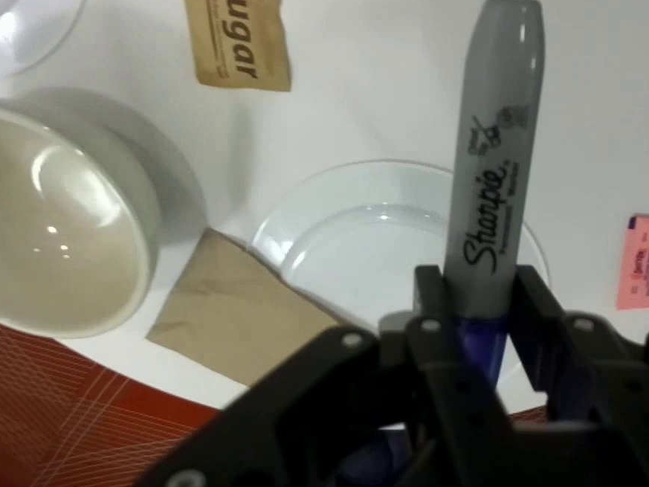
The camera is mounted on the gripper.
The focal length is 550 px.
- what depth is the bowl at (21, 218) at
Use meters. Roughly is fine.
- 0.32 m.
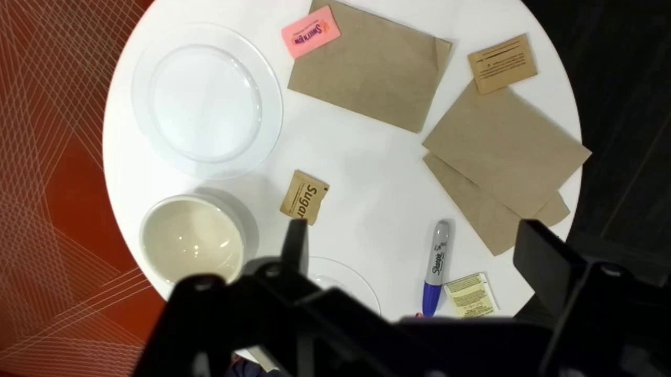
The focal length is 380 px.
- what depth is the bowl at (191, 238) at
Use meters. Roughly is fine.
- 0.51 m.
